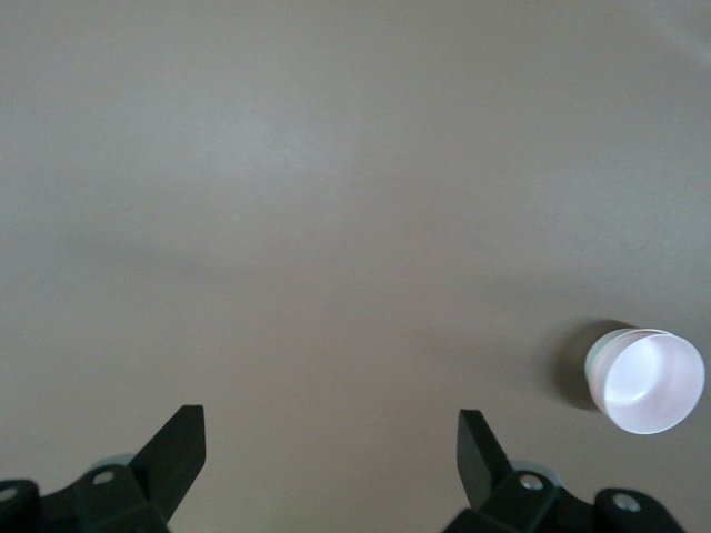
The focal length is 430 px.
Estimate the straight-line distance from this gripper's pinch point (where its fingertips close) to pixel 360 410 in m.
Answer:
0.436

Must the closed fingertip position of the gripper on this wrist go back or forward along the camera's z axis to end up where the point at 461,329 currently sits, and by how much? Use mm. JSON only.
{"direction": "forward", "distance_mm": 387}

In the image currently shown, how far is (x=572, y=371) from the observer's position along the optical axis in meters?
0.540

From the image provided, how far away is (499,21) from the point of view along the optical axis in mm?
498

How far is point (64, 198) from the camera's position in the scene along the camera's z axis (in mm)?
596

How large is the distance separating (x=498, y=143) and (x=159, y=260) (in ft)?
1.541

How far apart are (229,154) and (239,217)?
81mm

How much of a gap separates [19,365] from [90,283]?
0.182m

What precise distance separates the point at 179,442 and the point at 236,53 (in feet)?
1.752

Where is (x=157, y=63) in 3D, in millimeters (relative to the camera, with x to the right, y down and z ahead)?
(-262, -270, 555)

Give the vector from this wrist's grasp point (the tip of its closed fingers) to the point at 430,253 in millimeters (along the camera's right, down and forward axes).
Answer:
(100, -84, 380)

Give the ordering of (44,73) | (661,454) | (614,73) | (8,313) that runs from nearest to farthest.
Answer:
(614,73) < (661,454) < (44,73) < (8,313)

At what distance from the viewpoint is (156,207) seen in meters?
0.581

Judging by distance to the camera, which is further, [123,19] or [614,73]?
[123,19]

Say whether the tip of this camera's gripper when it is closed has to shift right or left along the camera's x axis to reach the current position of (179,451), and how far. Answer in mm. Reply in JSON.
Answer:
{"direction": "left", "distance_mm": 45}

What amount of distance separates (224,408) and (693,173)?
0.664 meters

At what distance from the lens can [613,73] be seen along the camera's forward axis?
1.610 feet

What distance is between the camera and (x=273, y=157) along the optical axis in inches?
21.75

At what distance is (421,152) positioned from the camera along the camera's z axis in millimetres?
529

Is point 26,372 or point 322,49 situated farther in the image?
point 26,372

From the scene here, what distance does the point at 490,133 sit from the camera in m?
0.516

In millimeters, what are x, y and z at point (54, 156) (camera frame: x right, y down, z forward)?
(-420, -160, 590)

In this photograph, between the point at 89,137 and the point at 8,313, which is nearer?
the point at 89,137

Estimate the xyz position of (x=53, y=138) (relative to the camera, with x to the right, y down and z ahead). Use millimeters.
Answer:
(-419, -183, 586)

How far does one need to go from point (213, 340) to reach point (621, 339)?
1.675 feet

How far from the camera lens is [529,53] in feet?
1.637

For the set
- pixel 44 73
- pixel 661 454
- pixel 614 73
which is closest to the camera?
pixel 614 73
